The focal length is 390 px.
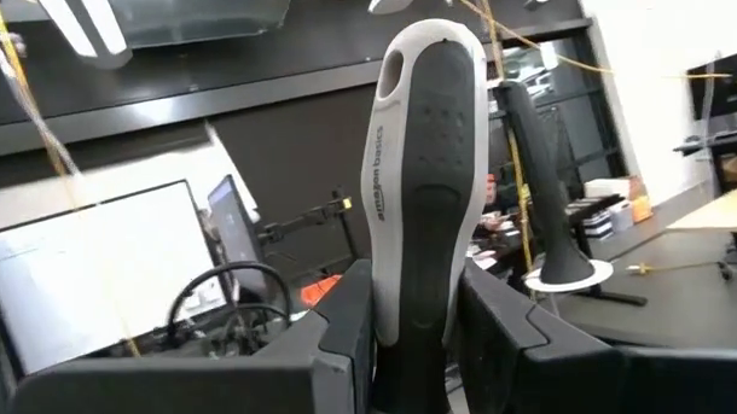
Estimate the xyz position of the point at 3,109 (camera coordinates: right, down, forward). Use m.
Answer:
(-2.445, -0.654, 2.618)

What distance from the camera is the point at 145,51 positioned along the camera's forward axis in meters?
2.995

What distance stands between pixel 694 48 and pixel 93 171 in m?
5.810

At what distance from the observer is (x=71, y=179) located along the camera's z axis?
2.696 metres

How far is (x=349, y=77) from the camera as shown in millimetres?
3565

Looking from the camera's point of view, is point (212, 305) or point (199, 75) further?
point (199, 75)

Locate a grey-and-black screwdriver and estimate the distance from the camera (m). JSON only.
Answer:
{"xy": [424, 184], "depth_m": 0.085}

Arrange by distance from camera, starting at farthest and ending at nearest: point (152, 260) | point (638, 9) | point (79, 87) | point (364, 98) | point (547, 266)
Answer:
point (638, 9), point (364, 98), point (79, 87), point (152, 260), point (547, 266)

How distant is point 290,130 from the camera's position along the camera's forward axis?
3361 millimetres

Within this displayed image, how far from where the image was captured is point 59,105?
276.6 centimetres

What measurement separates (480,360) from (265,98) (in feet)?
11.335

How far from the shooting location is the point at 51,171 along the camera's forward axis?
270.2 centimetres

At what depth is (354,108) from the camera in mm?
3556

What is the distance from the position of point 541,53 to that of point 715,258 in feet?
9.460

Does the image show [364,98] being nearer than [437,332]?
No

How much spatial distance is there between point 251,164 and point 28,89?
156.2cm

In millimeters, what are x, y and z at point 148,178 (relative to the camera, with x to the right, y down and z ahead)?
(-1656, -218, 2933)

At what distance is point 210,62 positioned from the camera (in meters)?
3.154
